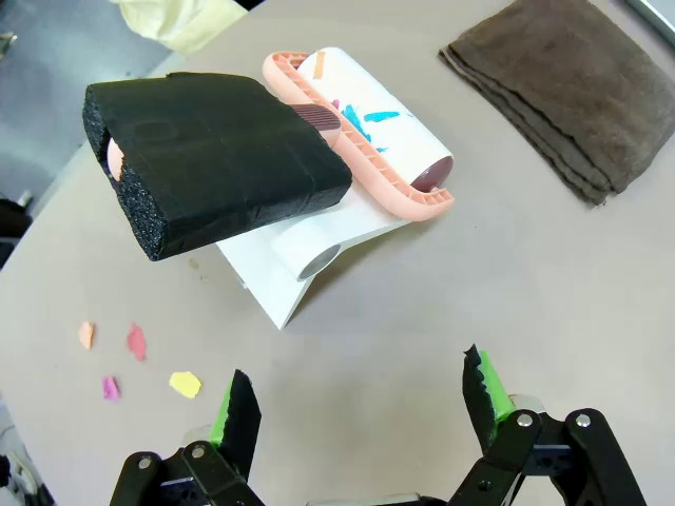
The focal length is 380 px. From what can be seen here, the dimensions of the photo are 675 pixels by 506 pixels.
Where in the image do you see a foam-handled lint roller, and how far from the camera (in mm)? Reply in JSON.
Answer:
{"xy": [375, 132], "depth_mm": 192}

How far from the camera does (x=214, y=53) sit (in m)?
0.285

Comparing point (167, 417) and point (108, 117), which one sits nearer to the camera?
point (108, 117)

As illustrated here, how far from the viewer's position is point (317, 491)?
0.230 meters

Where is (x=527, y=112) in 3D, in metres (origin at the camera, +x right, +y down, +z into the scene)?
(0.128, -0.111, 0.228)

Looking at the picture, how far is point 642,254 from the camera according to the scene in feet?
0.695

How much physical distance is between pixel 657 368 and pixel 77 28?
185.3 centimetres

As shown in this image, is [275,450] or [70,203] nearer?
[275,450]

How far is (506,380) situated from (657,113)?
24.5 centimetres

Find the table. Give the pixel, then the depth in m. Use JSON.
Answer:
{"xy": [527, 285], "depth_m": 0.225}

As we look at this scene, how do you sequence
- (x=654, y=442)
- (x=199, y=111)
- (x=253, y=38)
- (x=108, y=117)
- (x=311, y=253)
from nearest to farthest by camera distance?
1. (x=108, y=117)
2. (x=199, y=111)
3. (x=311, y=253)
4. (x=654, y=442)
5. (x=253, y=38)

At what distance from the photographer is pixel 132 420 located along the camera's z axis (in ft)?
0.845

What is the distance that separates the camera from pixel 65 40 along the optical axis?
1.030 m

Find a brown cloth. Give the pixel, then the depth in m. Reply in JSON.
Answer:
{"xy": [574, 90], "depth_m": 0.225}

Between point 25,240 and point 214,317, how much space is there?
0.256 metres

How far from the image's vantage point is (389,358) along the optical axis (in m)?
0.234

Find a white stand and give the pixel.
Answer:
(282, 270)

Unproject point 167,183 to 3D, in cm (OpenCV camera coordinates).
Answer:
(-5.1, -2.6, 10.0)

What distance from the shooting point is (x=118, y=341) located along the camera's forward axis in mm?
267

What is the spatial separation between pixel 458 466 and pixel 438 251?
0.141m

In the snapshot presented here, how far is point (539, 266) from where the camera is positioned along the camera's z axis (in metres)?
0.225
